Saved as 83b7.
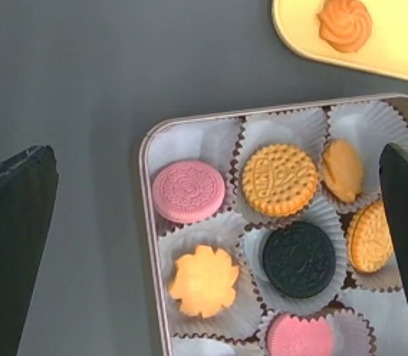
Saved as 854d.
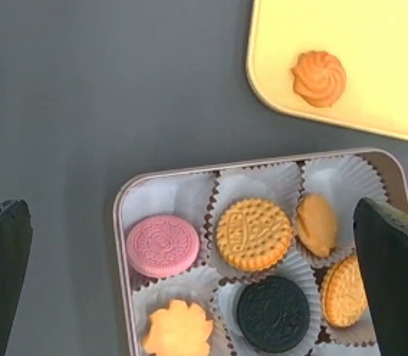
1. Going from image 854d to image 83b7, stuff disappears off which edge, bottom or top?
top
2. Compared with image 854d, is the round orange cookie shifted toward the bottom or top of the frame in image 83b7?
top
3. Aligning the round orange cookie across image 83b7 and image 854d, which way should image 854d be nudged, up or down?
up
